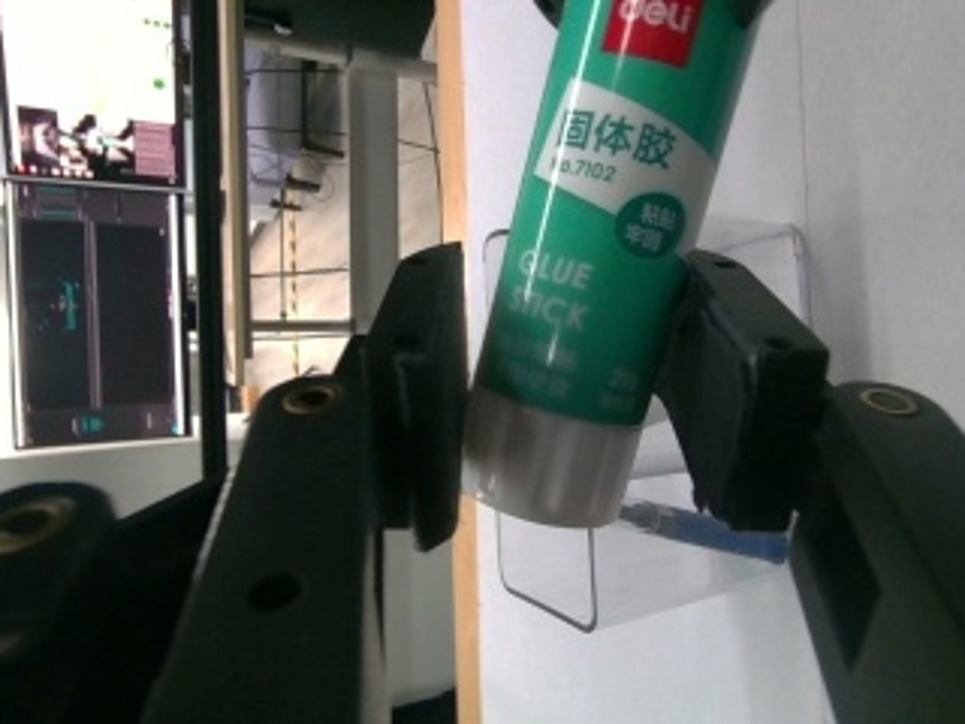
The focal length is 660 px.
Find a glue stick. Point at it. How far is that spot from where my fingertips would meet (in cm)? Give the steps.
Where the fingertips would meet: pixel (550, 334), depth ~ 10.8 cm
Glue stick: pixel (646, 55), depth ~ 7.8 cm
Forward = object depth - fingertip depth = 7.8 - 10.8 = -3.0 cm
Right of the fingertips ~ 1.0 cm
Down from the fingertips ~ -3.2 cm
Total distance = sqrt(forward**2 + right**2 + down**2) = sqrt((-3.0)**2 + 1.0**2 + (-3.2)**2) = 4.5 cm
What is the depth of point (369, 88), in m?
2.01
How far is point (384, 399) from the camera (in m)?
0.08
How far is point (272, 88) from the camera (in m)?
2.88
